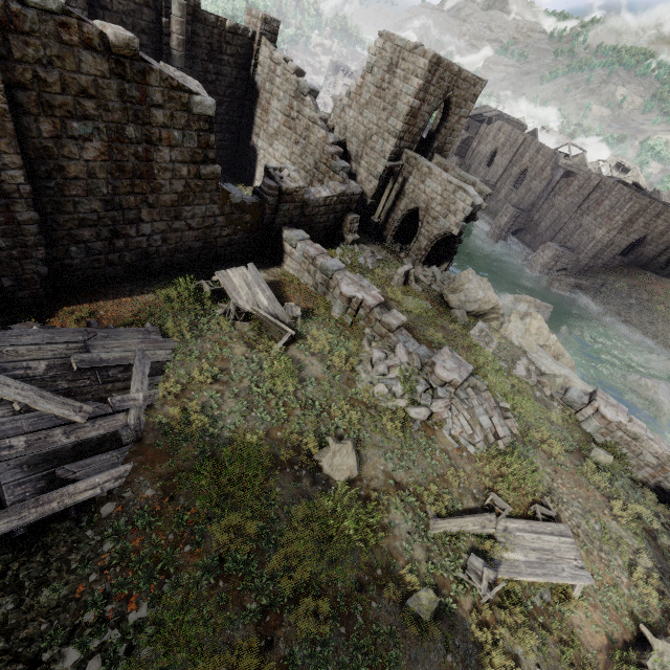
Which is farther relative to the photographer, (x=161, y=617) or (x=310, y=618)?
(x=310, y=618)

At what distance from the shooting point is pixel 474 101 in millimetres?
21312

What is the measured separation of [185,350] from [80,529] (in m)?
5.00

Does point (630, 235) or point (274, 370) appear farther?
point (630, 235)

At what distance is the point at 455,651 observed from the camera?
637 centimetres

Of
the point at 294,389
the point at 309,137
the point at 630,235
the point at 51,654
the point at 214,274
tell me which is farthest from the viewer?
the point at 630,235

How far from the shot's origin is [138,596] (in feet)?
18.6

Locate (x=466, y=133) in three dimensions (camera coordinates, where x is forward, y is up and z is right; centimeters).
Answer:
(6000, 3609, 2353)

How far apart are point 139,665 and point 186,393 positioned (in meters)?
5.31

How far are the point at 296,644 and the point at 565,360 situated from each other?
66.7 ft

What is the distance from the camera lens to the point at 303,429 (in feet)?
30.1

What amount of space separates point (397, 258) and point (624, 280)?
30763 millimetres

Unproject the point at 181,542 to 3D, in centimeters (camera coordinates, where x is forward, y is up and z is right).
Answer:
(627, -389, -287)

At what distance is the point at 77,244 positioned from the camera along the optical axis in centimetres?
977

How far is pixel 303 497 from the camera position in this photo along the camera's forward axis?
298 inches

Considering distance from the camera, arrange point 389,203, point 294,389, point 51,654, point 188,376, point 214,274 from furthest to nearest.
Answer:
1. point 389,203
2. point 214,274
3. point 294,389
4. point 188,376
5. point 51,654

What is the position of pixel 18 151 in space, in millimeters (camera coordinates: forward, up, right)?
(7285, 3995, -6887)

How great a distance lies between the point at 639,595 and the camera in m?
8.42

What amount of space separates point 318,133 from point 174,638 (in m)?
19.9

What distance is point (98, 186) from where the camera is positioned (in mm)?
9188

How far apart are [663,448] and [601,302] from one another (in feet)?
86.3

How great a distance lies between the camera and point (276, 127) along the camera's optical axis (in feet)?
63.3

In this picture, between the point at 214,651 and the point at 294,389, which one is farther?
the point at 294,389
